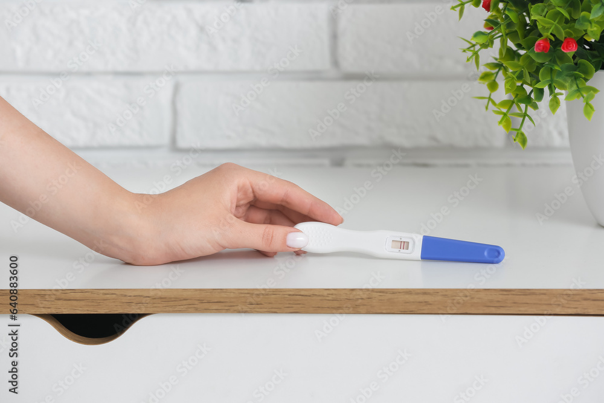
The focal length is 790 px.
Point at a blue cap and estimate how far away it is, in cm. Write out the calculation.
Location: (459, 251)
Edge pixels: (421, 247), (505, 255)
Apparent span = √((505 - 421)² + (255 - 247)²) = 84 px
Actual span ≈ 5.5 cm
Distance from the camera = focal length × actual span / apparent span = 790 × 5.5 / 84 = 51.7 cm
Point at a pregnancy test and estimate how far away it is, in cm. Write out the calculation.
Location: (395, 244)
Edge pixels: (296, 228), (504, 255)
Apparent span = √((504 - 296)² + (255 - 228)²) = 210 px
Actual span ≈ 14.0 cm
Distance from the camera = focal length × actual span / apparent span = 790 × 14.0 / 210 = 52.7 cm
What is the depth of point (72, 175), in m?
0.506
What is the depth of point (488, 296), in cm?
46.3
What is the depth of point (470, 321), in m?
0.471
